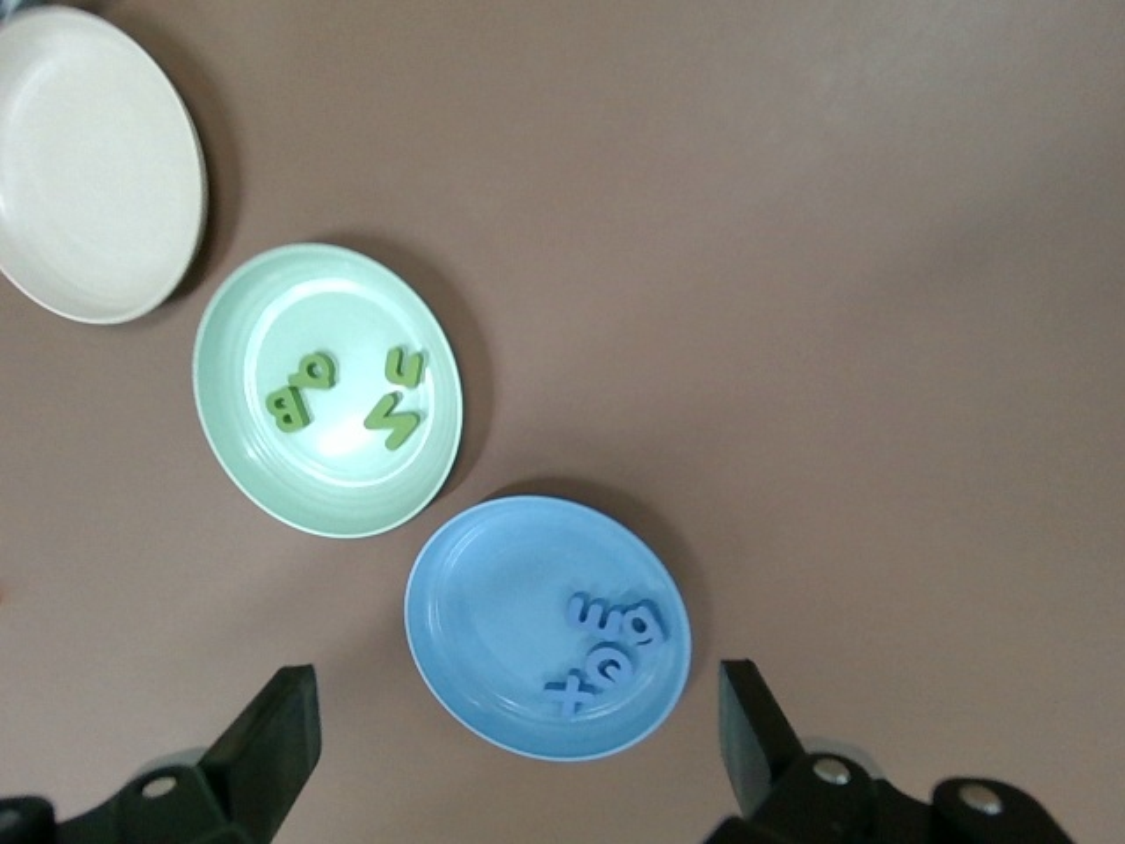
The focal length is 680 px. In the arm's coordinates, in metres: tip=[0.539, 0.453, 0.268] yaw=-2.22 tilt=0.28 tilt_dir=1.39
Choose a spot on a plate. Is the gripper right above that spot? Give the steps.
Plate: at (549, 633)
Where the gripper would land: (656, 414)
Offset right in the image ~ -0.071 m
Offset up in the image ~ -0.161 m
Image right, in the arm's axes = (cos(yaw), sin(yaw)) = (cos(-2.22), sin(-2.22)) = (-0.605, -0.797)
Image up, in the arm's axes = (-sin(yaw), cos(yaw)) = (0.797, -0.605)
Move = offset right * image right + offset up * image up = -0.071 * (-0.605, -0.797) + (-0.161) * (0.797, -0.605) = (-0.085, 0.154) m
Goal = tip + move = (0.539, 0.453) + (-0.085, 0.154) = (0.454, 0.607) m
Distance to move = sqrt((-0.085)**2 + 0.154**2) = 0.176 m
Lined up (within 0.02 m)? 0.176 >= 0.02, so no
